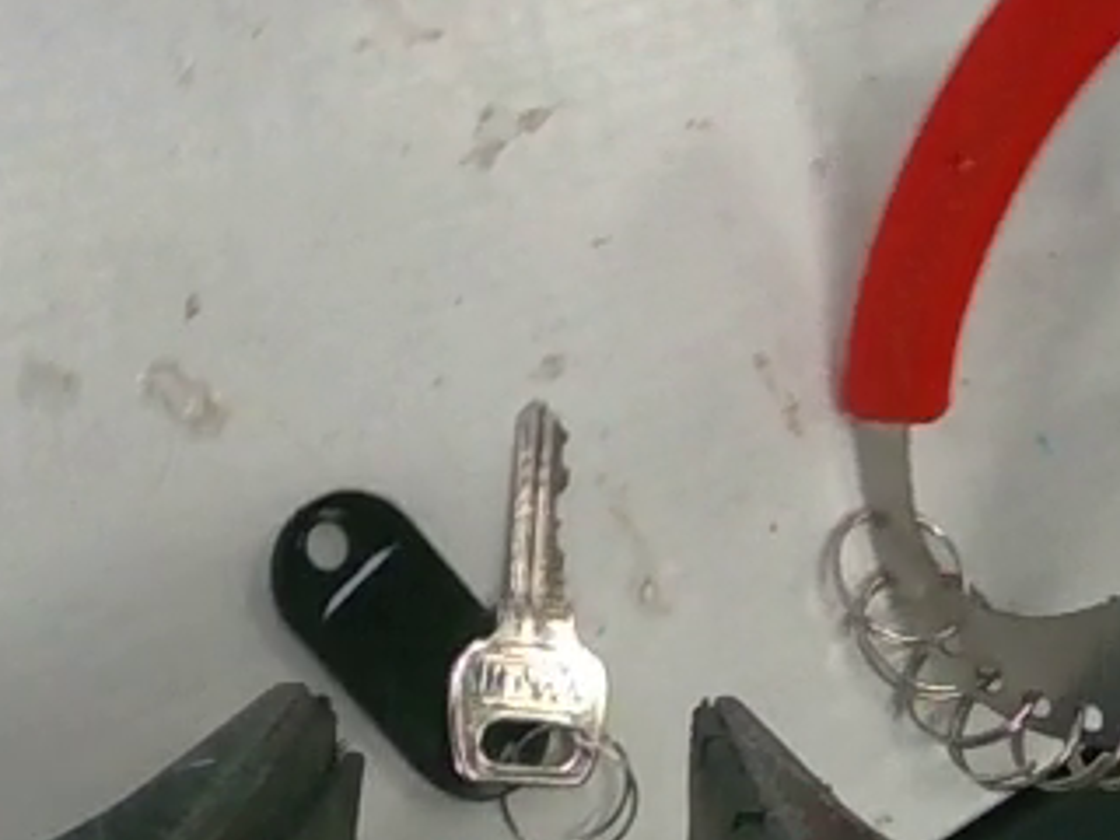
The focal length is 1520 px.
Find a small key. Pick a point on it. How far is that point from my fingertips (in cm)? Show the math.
Where the fingertips would meet: at (509, 719), depth ≈ 14.9 cm
Small key: at (523, 684), depth ≈ 21.0 cm
Ahead = object depth - fingertip depth = 21.0 - 14.9 = 6.1 cm
Right of the fingertips ≈ 0.0 cm
Down from the fingertips ≈ 0.2 cm
Distance = √(ahead² + right² + down²) = √(6.1² + 0.0² + 0.2²) = 6.1 cm
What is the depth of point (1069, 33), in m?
0.198
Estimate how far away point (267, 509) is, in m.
0.197
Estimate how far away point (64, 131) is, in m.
0.185
